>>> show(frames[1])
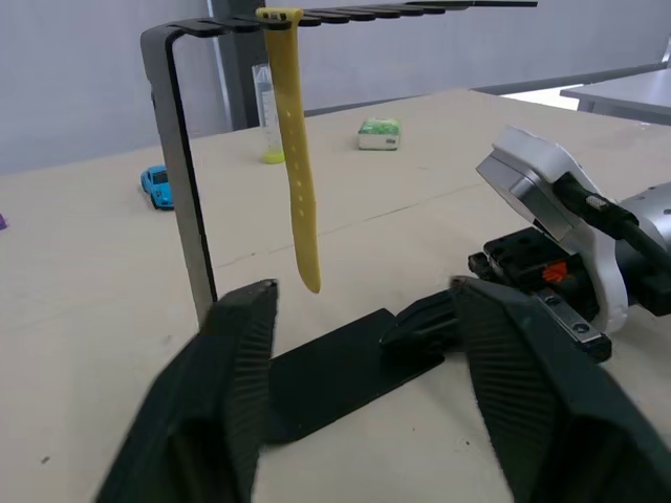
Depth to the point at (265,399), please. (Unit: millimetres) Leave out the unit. 83
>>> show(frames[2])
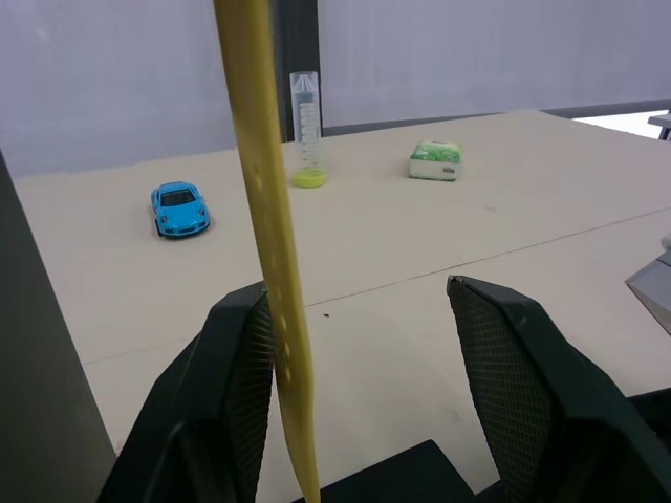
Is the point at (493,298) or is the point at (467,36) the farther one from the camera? point at (467,36)
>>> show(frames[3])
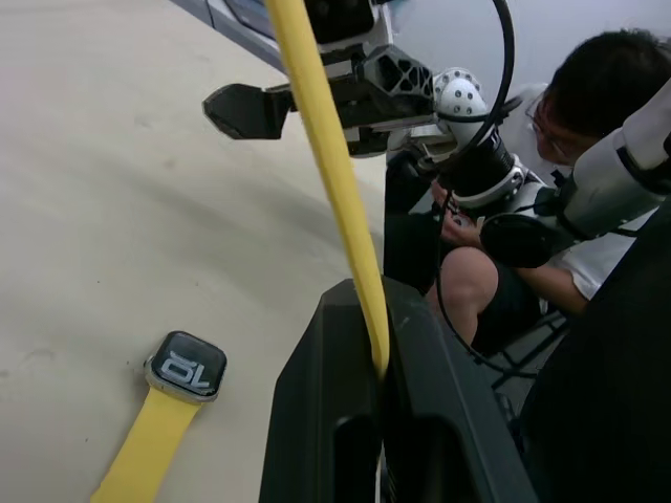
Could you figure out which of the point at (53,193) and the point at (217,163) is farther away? point at (217,163)
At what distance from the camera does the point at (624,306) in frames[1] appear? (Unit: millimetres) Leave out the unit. 198
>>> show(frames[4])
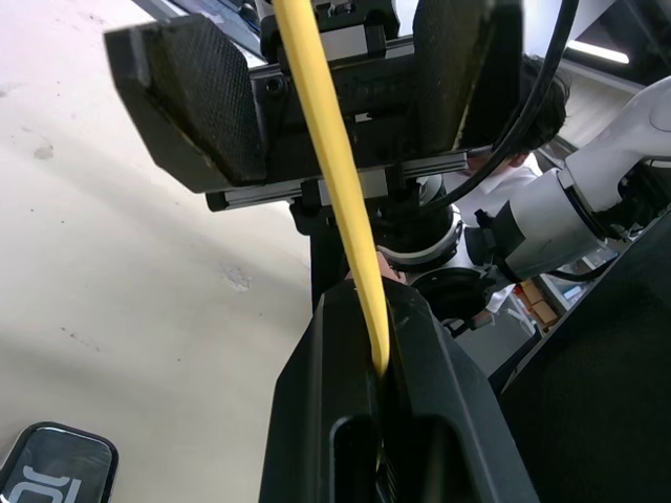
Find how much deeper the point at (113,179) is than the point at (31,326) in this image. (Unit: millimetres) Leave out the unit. 88
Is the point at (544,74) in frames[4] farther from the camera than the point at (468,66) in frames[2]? no
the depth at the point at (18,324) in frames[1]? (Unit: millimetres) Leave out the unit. 292
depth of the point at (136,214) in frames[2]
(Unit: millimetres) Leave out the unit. 437
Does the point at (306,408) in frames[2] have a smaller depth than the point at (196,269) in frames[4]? yes
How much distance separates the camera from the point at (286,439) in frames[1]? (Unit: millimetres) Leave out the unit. 200
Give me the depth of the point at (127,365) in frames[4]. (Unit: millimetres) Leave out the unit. 182
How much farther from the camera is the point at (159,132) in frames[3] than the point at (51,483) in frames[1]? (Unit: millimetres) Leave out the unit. 142
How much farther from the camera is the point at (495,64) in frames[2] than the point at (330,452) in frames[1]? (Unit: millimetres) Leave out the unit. 639
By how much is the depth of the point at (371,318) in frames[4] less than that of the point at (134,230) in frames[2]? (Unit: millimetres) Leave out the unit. 343
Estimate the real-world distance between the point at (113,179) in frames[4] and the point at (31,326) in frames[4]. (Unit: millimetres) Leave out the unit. 116
